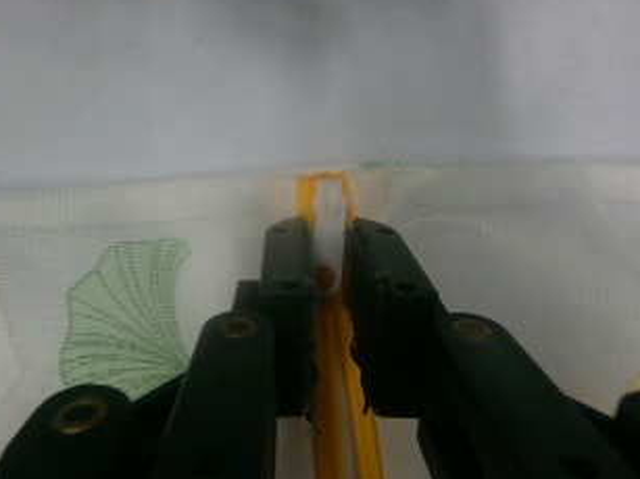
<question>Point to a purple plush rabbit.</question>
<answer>I can't spot any purple plush rabbit.</answer>
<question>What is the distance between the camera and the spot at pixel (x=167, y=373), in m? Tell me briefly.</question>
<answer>The spot at pixel (x=167, y=373) is at a depth of 0.106 m.</answer>
